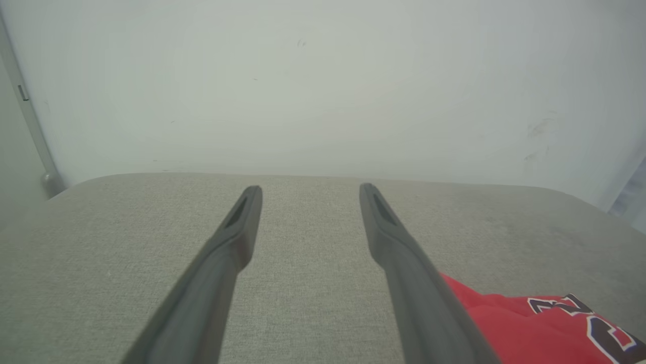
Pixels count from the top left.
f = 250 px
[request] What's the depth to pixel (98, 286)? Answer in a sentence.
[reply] Pixel (98, 286) sits 23.0 cm from the camera.
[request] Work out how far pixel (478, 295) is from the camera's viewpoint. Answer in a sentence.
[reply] Pixel (478, 295) lies at roughly 25.2 cm from the camera.
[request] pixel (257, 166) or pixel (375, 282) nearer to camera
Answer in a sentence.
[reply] Comparing pixel (257, 166) and pixel (375, 282), the smaller distance from the camera belongs to pixel (375, 282).
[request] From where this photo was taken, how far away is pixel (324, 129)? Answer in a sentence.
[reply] The photo places pixel (324, 129) at a depth of 66.5 cm.
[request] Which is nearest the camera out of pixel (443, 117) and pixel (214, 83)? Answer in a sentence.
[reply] Comparing pixel (443, 117) with pixel (214, 83), the nearer to the camera is pixel (214, 83).
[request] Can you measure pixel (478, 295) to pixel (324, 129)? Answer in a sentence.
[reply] The real-world distance between pixel (478, 295) and pixel (324, 129) is approximately 50.6 cm.
